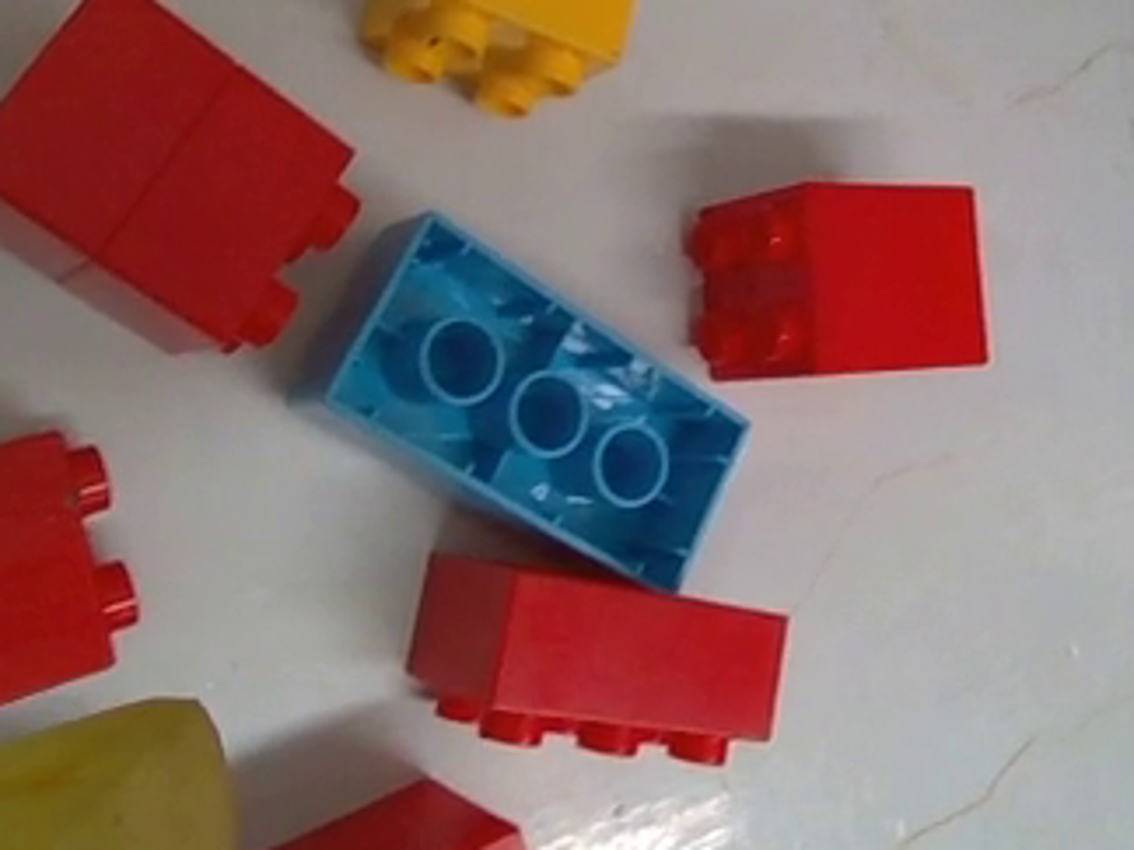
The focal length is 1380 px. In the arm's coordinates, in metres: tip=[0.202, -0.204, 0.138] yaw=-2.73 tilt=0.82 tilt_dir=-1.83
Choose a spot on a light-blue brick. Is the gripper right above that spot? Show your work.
Light-blue brick: pixel (537, 404)
Spot straight below the gripper: (209, 621)
Gap right in the image: about 0.044 m
Gap up in the image: about 0.031 m
Image right, in the arm's axes = (cos(yaw), sin(yaw)) = (cos(-2.73), sin(-2.73)) = (-0.916, -0.400)
Image up, in the arm's axes = (-sin(yaw), cos(yaw)) = (0.400, -0.916)
Move = gap right * image right + gap up * image up = 0.044 * (-0.916, -0.400) + 0.031 * (0.400, -0.916) = (-0.028, -0.046) m
Goal = tip + move = (0.202, -0.204) + (-0.028, -0.046) = (0.174, -0.250) m
Length of the move = sqrt((-0.028)^2 + (-0.046)^2) = 0.054 m
Lined up (within 0.02 m)? 0.054 >= 0.02, so no
